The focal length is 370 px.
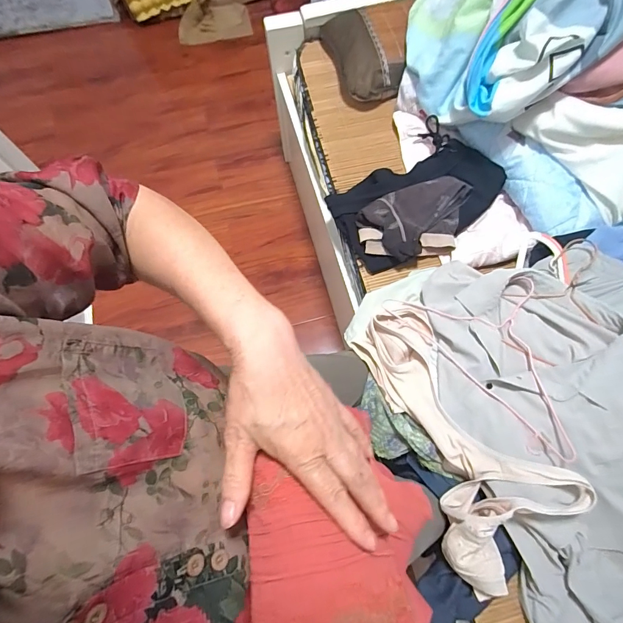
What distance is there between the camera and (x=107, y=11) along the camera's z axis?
169.5 cm

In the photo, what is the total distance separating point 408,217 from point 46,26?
6.456 ft

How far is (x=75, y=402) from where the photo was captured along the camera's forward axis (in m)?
0.227

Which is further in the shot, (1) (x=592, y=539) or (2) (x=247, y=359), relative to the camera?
(1) (x=592, y=539)

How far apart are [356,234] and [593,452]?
55.6 cm

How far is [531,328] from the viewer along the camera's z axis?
23.73 inches

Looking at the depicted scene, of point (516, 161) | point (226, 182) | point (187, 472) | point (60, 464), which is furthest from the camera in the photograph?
point (226, 182)

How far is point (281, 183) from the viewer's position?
1366 mm

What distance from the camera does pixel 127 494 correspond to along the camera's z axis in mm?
239

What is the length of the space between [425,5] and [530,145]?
1.525 ft

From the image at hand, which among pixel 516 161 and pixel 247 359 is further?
pixel 516 161

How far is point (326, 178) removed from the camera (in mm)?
878

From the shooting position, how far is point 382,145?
887 mm

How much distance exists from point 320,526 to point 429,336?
1.569 feet

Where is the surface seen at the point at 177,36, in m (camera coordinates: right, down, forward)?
(-0.601, -1.237, 1.682)

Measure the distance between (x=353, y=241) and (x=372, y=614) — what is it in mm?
647

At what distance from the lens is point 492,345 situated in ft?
2.034

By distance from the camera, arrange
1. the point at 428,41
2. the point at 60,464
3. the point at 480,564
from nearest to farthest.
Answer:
1. the point at 60,464
2. the point at 480,564
3. the point at 428,41

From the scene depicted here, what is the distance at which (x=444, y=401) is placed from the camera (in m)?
0.629

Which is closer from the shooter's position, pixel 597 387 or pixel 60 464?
pixel 60 464

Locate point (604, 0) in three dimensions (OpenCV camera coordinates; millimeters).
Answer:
(470, -499, 580)

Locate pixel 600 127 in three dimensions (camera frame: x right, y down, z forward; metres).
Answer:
(0.530, -0.339, 0.664)

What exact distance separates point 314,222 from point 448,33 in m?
0.641
